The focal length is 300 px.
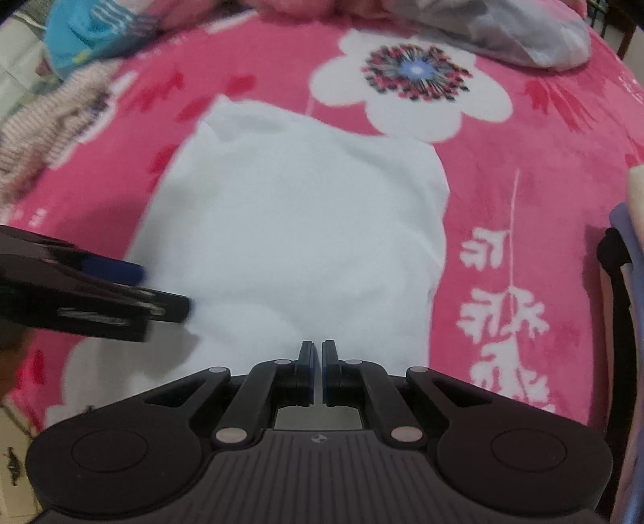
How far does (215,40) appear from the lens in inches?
15.01

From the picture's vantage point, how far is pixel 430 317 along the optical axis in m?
0.197

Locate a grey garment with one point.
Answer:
(523, 36)

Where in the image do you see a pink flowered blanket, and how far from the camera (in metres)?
[523,161], 0.231 metres

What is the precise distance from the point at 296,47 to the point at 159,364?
416mm

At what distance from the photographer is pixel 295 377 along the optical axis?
9.3 centimetres

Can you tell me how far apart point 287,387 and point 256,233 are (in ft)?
0.491

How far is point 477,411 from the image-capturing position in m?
0.063

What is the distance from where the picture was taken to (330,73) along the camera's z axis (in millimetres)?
297

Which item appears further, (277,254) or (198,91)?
(198,91)

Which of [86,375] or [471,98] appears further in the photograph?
[471,98]

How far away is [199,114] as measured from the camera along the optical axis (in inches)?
11.93

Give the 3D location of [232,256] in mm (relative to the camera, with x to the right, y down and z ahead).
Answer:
(-67, -15, 216)

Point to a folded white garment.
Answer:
[290,225]

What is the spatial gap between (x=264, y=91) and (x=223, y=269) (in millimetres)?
228

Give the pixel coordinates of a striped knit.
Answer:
(52, 120)

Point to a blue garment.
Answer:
(88, 32)

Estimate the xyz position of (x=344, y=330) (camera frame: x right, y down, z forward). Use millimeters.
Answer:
(14, 35, 195)

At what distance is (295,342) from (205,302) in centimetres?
7.6

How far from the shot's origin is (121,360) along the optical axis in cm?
21.4

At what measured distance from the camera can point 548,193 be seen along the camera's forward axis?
0.217m

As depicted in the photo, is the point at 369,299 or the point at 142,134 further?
the point at 142,134
